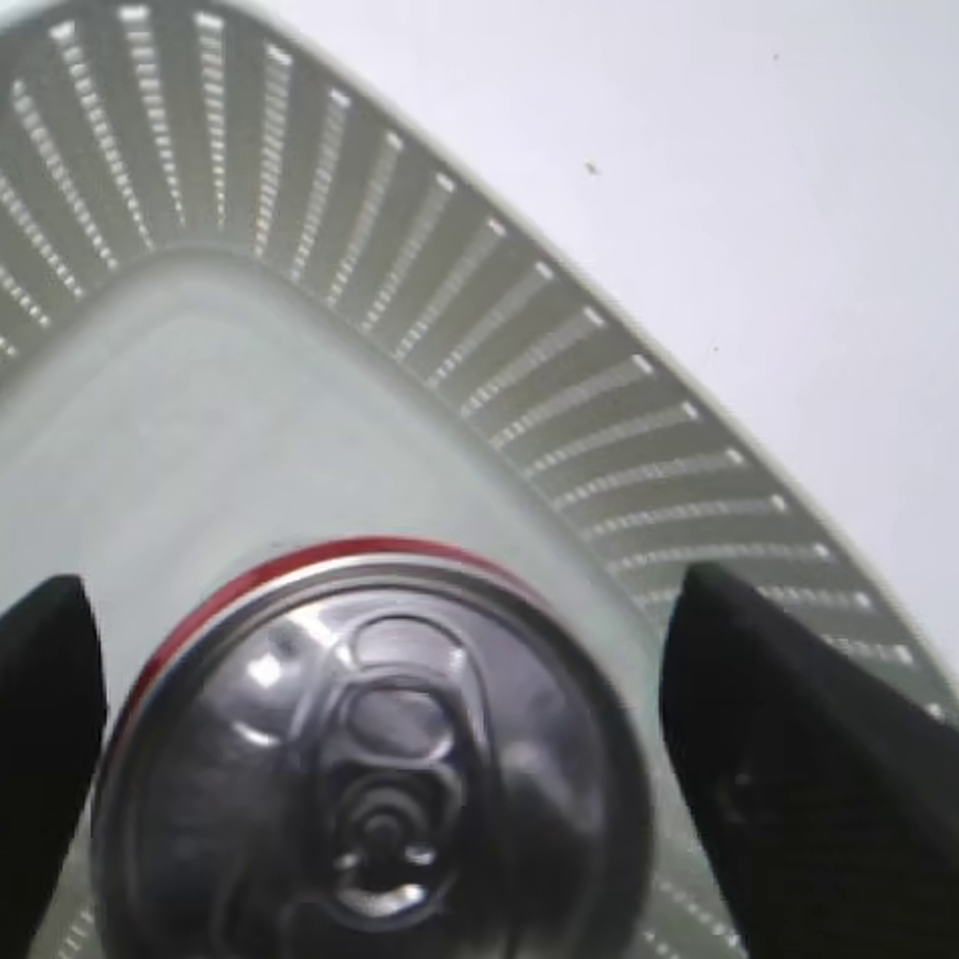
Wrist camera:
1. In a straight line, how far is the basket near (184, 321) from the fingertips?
133 mm
